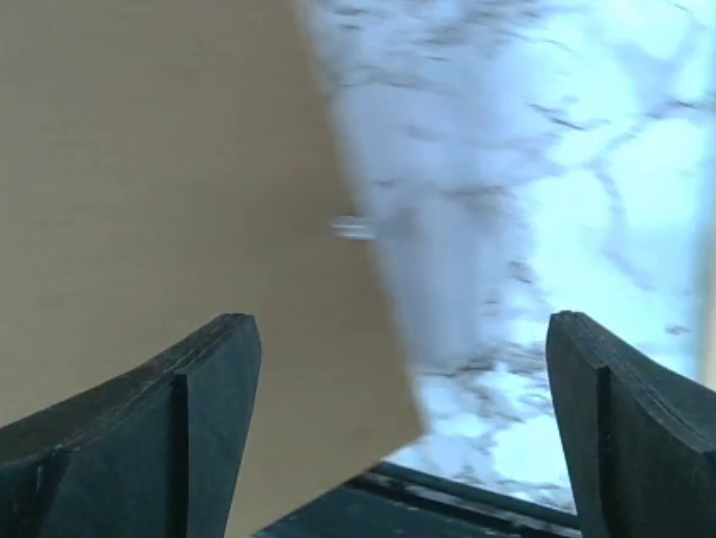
What is the depth value of the spot at pixel [674, 22]?
1: 130 mm
2: 227 mm
3: 397 mm
Answer: 2
How much farther from the viewer is the spot at pixel [435, 383] than the spot at pixel [689, 339]?
1: 74 mm
2: 42 mm
3: 130 mm
Answer: 1
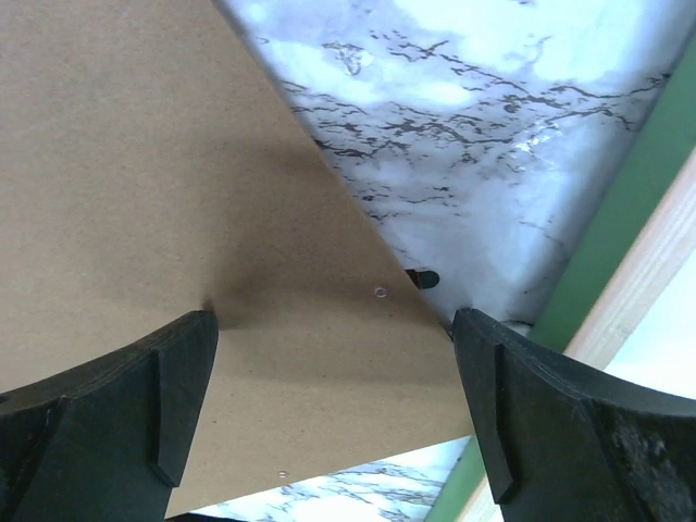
What is the depth value of the spot at pixel [16, 342]?
1: 377 mm
2: 173 mm
3: 255 mm
Answer: 2
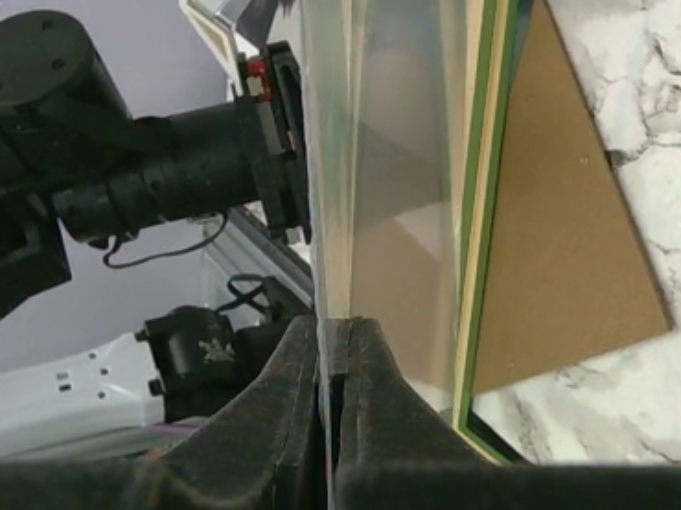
What is the depth value of the spot at pixel [135, 404]?
1: 1219 mm
2: 823 mm
3: 555 mm
4: 375 mm
Answer: 3
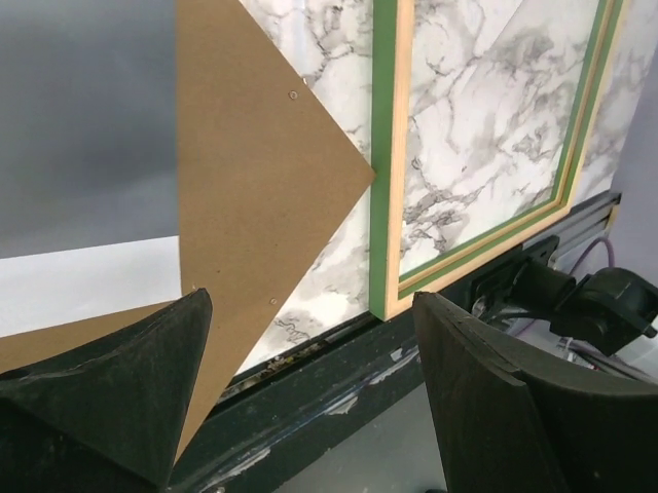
What is the depth value of the spot at pixel [512, 401]?
1: 50 mm
2: 74 mm
Answer: 2
